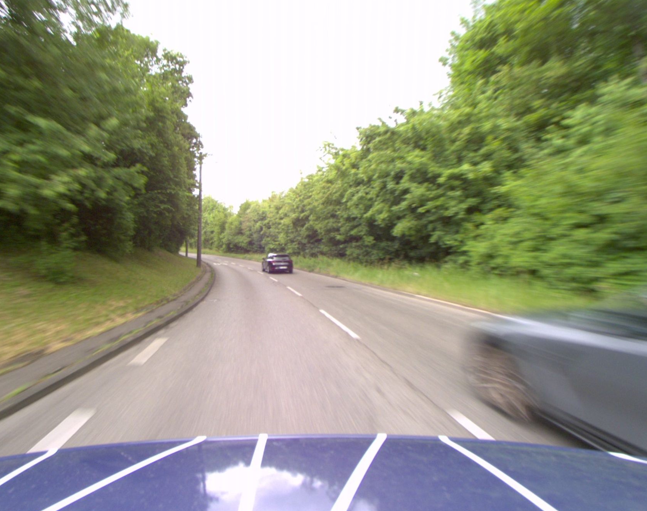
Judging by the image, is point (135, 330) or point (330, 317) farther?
point (330, 317)

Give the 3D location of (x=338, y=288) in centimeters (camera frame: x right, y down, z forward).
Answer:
(49, 143, 1524)

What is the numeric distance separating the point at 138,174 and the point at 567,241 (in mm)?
9828

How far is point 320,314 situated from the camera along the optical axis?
30.7 feet

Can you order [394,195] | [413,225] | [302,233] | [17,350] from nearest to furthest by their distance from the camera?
[17,350] < [413,225] < [394,195] < [302,233]

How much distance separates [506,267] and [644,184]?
4.00 meters

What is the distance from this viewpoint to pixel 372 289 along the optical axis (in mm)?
14597

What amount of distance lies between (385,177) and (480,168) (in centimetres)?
416

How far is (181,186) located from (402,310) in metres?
11.6

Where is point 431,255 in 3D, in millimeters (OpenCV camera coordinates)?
(4587, 28, 16774)

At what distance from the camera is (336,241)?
87.4 ft

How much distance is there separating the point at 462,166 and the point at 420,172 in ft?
4.94

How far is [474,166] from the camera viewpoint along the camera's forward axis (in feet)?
45.9

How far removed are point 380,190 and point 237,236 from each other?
151 ft

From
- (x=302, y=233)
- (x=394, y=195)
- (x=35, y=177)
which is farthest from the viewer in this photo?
(x=302, y=233)

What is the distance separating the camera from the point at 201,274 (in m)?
22.6

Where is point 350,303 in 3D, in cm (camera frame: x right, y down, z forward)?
(71, 149, 1112)

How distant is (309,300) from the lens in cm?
1189

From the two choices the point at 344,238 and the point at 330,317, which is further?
the point at 344,238

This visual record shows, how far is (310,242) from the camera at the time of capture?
36.2 meters

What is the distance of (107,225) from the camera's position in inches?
476

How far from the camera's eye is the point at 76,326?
596 centimetres

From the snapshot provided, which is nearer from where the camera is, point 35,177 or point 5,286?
point 35,177
